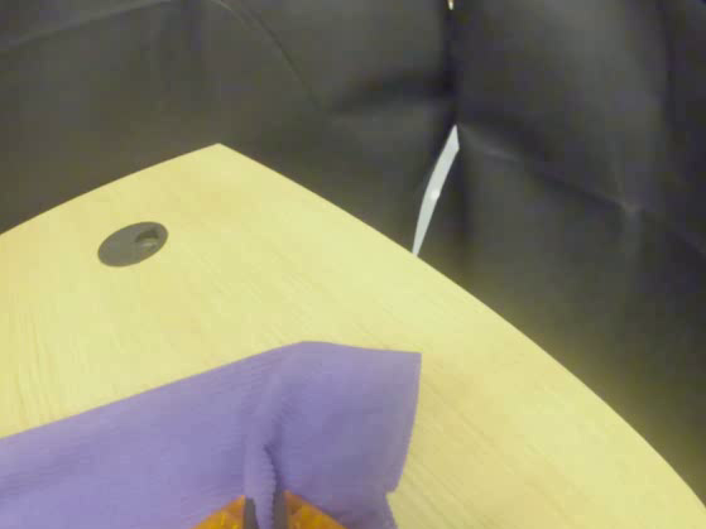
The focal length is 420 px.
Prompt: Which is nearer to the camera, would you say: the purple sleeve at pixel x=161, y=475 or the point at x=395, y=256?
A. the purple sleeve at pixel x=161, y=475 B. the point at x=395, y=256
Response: A

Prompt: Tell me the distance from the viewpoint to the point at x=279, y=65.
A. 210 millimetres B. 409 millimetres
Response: B

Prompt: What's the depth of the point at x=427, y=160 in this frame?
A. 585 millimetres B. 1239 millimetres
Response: A

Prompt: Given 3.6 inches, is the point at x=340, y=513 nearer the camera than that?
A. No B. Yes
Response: A

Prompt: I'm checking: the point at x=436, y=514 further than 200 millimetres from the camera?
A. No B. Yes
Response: A

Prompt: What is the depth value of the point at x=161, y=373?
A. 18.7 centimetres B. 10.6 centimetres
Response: A

